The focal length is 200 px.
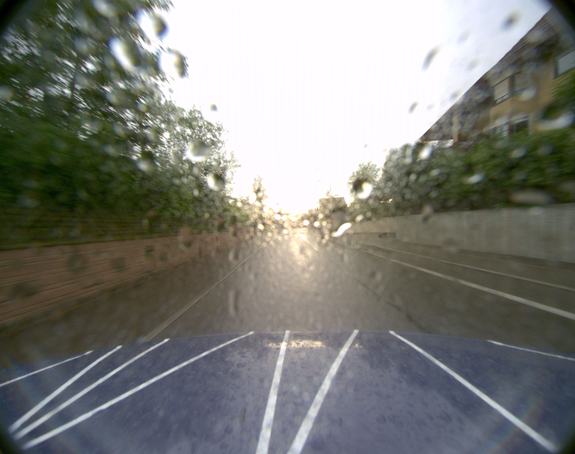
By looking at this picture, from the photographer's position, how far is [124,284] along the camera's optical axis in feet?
18.3

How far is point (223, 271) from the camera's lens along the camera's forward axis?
25.4 ft

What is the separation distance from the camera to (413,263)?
1230 centimetres

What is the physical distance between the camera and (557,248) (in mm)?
5743

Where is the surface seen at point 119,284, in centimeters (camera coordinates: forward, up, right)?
(543, -148, -454)

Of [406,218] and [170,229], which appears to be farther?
[406,218]

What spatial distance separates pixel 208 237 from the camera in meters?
11.7

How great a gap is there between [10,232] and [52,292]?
1.28 meters

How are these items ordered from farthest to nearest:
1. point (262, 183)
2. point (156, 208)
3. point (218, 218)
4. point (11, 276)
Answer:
point (262, 183), point (218, 218), point (156, 208), point (11, 276)

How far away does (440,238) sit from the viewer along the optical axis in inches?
399

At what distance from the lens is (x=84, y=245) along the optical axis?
517 centimetres

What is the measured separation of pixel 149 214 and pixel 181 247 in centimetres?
181

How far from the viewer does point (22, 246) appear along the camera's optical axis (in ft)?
12.6

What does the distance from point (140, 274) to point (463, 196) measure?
42.5 ft

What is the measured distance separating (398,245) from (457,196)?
4383mm

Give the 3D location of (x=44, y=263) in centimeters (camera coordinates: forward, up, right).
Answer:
(380, -65, -459)

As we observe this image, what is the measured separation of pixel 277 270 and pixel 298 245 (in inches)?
376

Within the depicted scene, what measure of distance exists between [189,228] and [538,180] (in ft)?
44.2

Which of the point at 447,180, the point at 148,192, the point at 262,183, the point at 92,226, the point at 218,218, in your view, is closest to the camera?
the point at 92,226

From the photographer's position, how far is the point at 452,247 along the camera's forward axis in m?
9.42

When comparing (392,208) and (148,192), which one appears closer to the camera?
(148,192)

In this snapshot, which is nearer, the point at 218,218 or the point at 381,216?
the point at 218,218

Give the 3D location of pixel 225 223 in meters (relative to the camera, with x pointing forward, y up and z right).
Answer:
(16.55, 0.47, -5.19)
